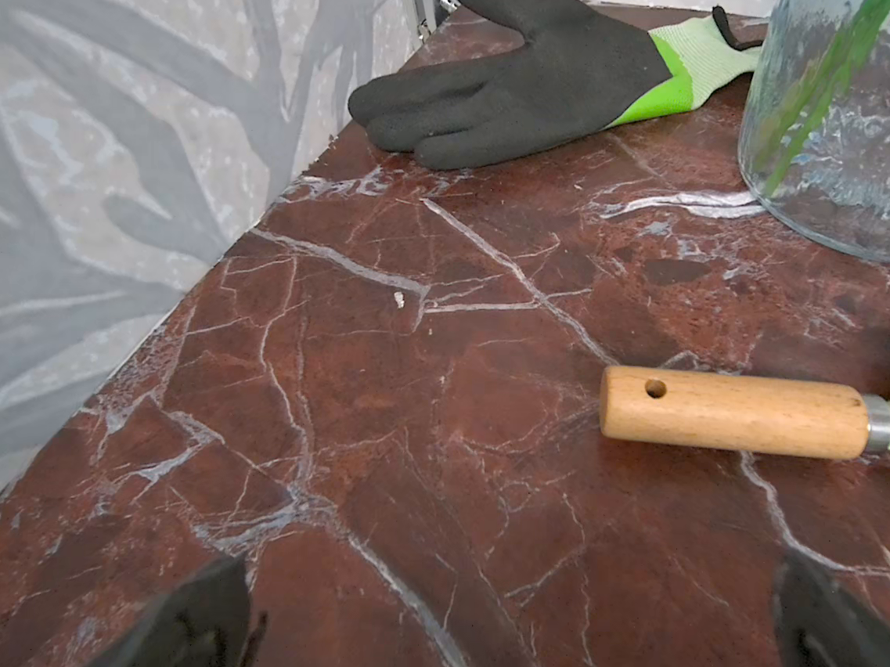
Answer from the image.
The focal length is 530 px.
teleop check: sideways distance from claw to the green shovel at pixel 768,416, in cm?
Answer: Right: 8.0 cm.
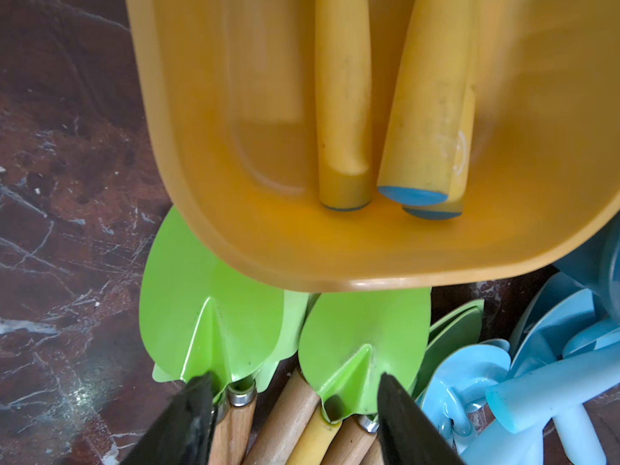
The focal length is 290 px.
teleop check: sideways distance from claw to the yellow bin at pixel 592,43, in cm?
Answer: Right: 11.6 cm.
